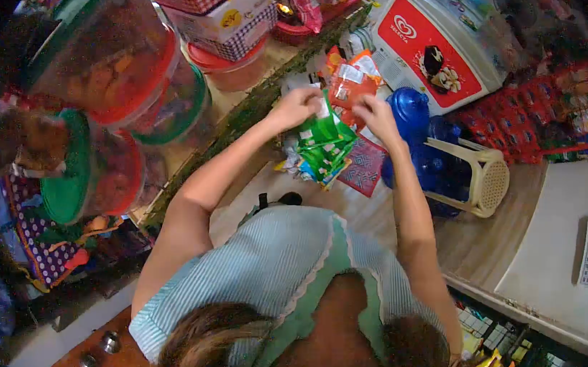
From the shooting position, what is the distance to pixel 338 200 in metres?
1.334

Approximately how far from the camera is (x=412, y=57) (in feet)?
3.181

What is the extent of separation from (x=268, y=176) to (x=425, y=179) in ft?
2.896

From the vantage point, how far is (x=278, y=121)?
368mm

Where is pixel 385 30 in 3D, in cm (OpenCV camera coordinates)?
(53.3, -91.3, 98.8)

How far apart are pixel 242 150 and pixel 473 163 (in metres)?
0.930

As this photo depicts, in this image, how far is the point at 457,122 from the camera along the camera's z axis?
0.962 meters

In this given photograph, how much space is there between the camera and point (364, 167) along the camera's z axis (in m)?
1.387

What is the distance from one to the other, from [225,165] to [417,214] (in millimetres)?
347

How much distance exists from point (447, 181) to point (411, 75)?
26.64 inches

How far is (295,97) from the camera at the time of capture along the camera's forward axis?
372 millimetres

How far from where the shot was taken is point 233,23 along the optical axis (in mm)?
244

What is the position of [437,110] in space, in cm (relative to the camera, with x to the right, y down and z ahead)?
(82.4, -43.3, 102.9)

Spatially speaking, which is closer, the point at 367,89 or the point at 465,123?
the point at 367,89

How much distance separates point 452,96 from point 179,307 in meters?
1.361

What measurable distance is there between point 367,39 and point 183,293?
74.6cm

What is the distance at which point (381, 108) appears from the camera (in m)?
0.398

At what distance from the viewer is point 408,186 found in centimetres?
37.4

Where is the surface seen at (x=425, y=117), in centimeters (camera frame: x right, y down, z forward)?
(73.7, -38.3, 105.0)
